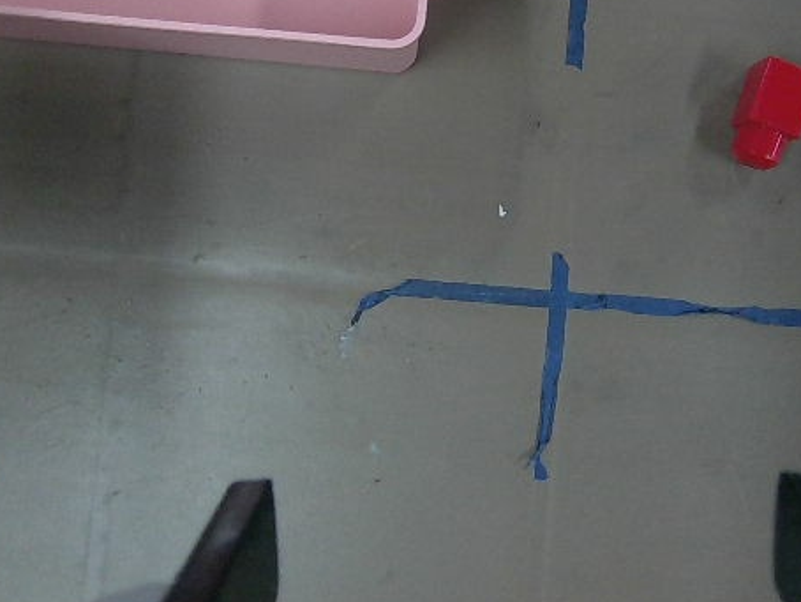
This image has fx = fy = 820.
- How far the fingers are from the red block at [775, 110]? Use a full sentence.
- The distance separating the red block at [775, 110] from the fingertips is 0.34 m.
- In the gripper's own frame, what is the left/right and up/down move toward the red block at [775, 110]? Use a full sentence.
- To center the red block at [775, 110] on the tool axis, the gripper moves 0.16 m to the right and 0.08 m up.
